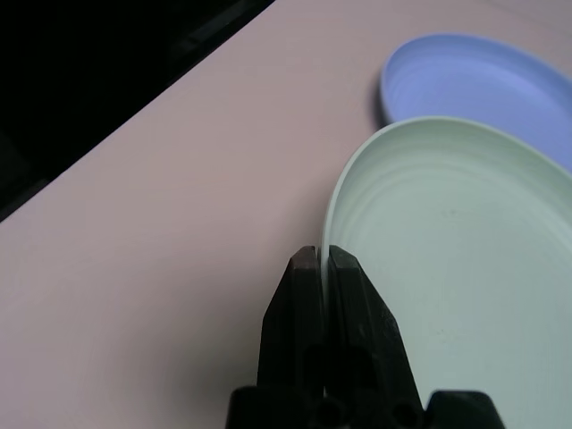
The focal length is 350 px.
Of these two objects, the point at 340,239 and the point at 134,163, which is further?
the point at 134,163

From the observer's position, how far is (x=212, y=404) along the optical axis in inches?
6.08

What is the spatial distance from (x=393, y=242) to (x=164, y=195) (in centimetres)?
12.9

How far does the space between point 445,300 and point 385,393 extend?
0.104m

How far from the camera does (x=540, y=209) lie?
174mm

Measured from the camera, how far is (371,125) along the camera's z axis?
25.7 centimetres

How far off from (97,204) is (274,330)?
0.155 meters

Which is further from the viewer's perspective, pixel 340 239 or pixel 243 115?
pixel 243 115

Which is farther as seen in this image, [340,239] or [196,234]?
[196,234]

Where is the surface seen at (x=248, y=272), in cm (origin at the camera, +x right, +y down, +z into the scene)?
(-2.0, 2.9, 18.7)

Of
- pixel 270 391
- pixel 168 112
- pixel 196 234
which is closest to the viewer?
pixel 270 391

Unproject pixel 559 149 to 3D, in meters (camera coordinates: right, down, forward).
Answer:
(0.209, -0.051, 0.266)

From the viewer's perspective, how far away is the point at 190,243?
0.625ft

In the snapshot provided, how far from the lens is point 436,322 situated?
15.0 centimetres

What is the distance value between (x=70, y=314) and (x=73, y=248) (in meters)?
0.034

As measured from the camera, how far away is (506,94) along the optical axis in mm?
293

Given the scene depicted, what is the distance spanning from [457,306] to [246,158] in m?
0.145

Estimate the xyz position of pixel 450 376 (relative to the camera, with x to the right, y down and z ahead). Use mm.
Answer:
(66, 64, 140)

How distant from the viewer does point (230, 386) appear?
0.159 m

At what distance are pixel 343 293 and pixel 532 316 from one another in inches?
4.78

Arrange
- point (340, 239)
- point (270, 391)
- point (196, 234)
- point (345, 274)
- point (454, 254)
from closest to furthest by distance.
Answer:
point (270, 391) < point (345, 274) < point (340, 239) < point (454, 254) < point (196, 234)

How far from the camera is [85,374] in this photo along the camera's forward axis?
15.3 cm

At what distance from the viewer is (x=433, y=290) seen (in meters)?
0.155
